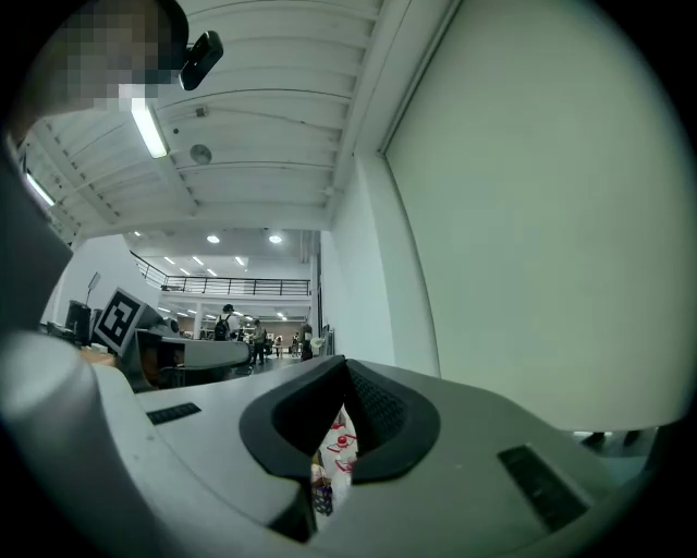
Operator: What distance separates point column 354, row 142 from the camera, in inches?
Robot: 41.8
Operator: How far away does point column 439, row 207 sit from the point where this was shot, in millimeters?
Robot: 615
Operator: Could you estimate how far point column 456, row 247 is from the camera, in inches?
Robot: 21.4
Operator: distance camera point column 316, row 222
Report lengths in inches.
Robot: 76.1
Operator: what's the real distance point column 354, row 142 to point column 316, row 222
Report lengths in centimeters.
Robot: 104.0
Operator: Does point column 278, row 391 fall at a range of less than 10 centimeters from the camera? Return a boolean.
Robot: true
